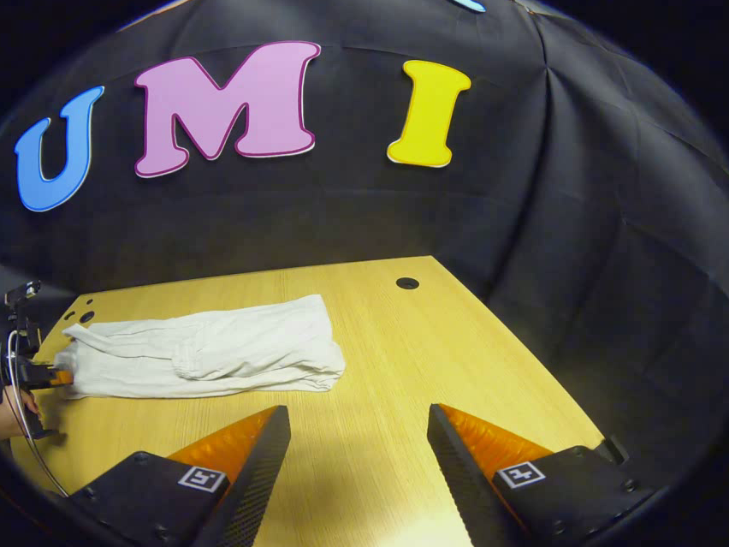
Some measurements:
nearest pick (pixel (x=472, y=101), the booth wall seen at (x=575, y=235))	pixel (x=472, y=101)
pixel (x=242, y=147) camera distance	42.1cm
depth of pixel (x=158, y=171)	38.3cm
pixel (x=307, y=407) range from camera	32.7cm
